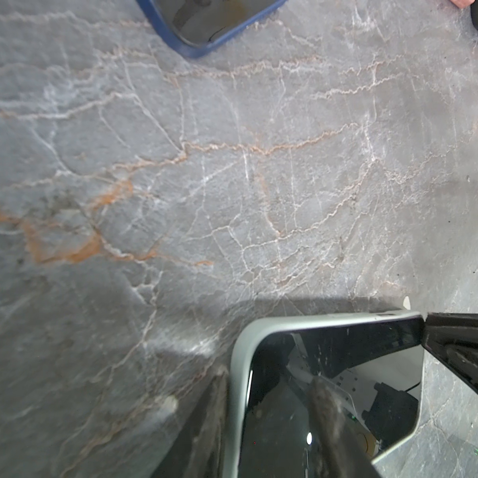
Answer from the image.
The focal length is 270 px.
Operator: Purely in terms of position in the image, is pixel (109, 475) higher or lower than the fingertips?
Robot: Lower
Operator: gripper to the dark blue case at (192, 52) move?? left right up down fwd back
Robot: Left: 2.3 cm, then up: 9.9 cm, then forward: 4.5 cm
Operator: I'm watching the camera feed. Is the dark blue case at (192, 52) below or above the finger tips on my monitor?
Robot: Above
